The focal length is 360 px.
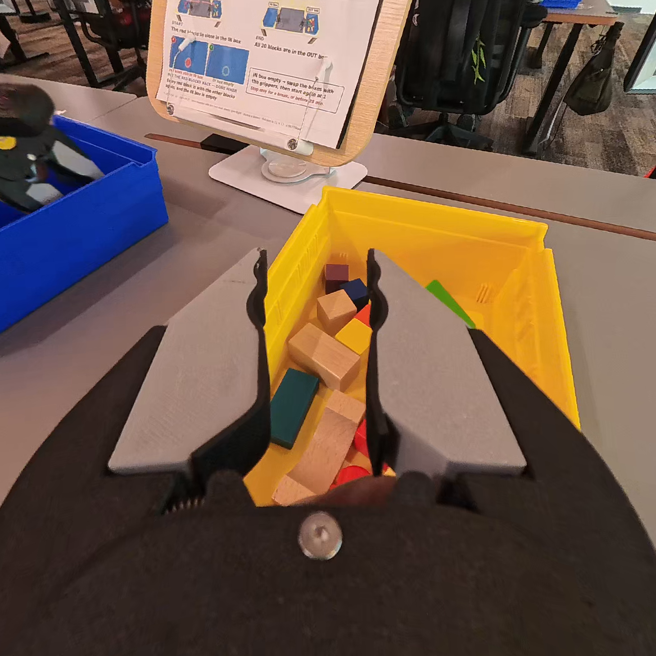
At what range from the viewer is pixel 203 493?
2.73 inches

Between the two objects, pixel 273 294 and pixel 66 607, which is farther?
pixel 273 294

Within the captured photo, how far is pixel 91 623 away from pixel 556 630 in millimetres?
54

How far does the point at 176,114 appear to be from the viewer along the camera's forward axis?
0.429m

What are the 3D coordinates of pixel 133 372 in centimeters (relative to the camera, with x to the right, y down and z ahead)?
(-4.3, 0.9, 8.0)

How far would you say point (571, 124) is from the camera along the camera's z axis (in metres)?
2.378

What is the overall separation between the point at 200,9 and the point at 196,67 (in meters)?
0.063

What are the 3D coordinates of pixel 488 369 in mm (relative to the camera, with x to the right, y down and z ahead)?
(35, 8, 84)

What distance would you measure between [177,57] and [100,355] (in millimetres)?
383

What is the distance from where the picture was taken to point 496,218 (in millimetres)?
330

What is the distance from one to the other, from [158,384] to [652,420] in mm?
399

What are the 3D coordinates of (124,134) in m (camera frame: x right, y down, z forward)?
(-0.396, -0.379, 0.649)

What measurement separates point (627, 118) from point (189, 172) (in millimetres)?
3241

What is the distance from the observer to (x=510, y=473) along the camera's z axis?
0.217ft

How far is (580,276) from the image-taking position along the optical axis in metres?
0.428

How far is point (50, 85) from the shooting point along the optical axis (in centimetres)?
81.8

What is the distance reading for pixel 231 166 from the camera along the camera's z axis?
56.9cm

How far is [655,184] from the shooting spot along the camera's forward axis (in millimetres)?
548

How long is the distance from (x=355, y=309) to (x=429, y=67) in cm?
158.1
